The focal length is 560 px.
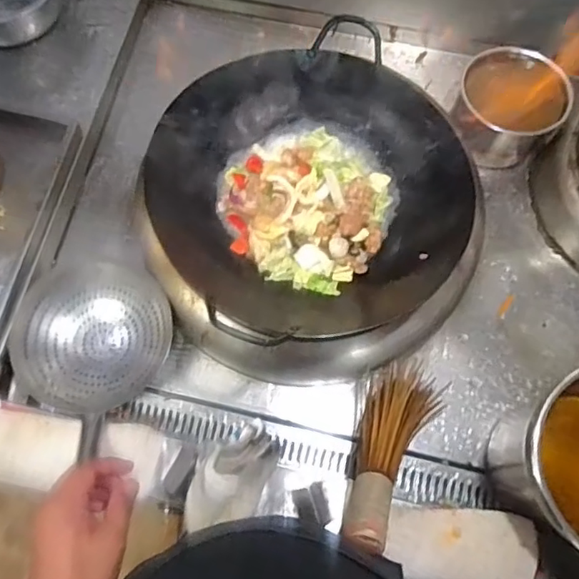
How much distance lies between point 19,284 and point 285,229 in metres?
0.419

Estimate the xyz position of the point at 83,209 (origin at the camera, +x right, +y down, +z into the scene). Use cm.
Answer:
(-35.9, -14.0, 95.2)

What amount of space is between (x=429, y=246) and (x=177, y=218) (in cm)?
34.5

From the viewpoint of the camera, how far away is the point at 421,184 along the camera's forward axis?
0.828m

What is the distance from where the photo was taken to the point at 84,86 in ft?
3.266

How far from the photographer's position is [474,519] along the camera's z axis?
74.8 centimetres

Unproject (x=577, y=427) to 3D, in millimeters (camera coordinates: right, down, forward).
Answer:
(391, 188, 799)

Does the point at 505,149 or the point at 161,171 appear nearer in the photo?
the point at 161,171

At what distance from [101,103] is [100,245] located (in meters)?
0.273

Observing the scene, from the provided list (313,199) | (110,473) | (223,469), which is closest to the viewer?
(110,473)

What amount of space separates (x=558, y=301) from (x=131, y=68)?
857 mm

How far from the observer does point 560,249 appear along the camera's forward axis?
972 mm

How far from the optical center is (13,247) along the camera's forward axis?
2.799ft

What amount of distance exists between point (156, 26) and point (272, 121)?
1.260 ft

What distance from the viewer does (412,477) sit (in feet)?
2.765

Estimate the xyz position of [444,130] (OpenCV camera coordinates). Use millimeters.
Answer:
(218, -226, 813)

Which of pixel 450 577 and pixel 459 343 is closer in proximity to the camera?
pixel 450 577

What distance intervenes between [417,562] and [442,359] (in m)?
0.306

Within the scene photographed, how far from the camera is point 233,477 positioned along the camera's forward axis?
667 mm

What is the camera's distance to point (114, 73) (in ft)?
3.364

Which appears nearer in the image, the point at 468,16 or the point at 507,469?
the point at 507,469

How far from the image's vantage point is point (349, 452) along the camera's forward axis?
85.1cm

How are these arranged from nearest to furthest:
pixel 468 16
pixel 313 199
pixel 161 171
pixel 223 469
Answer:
1. pixel 223 469
2. pixel 161 171
3. pixel 313 199
4. pixel 468 16
